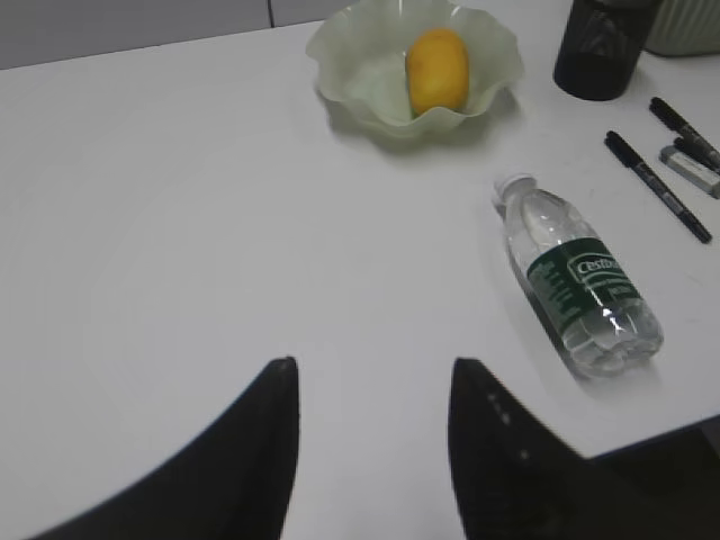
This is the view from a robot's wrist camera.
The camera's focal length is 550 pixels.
From the viewpoint of this photo, the spot at (341,351) is 386 mm away.
From the viewpoint of this photo, the spot at (576,185) is 492 mm away.
From the viewpoint of this photo, the spot at (566,214) is 402 mm away.
From the viewpoint of this photo, the spot at (17,114) is 557 mm away.
